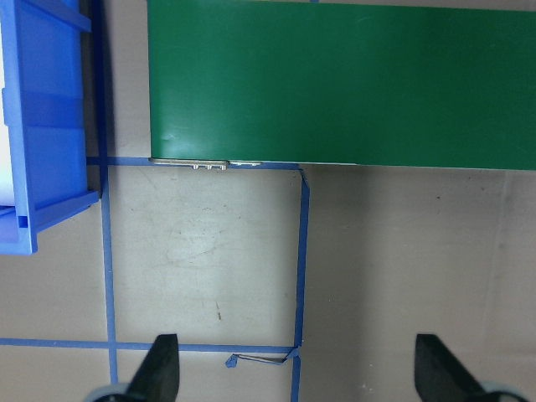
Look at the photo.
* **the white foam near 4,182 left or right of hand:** Left
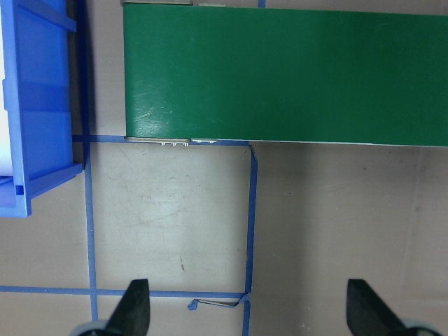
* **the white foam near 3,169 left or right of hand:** Left
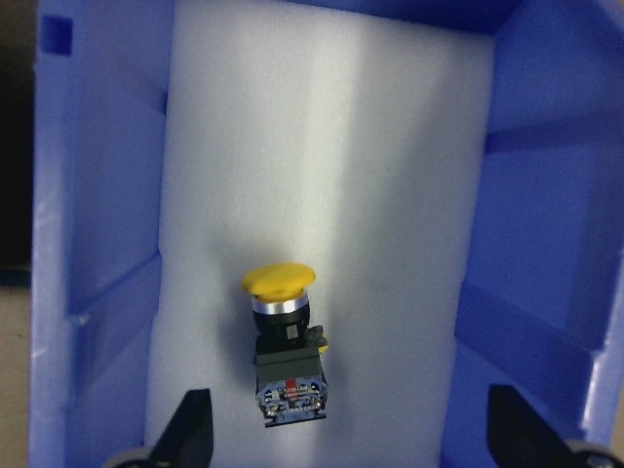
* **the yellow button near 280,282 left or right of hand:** Left
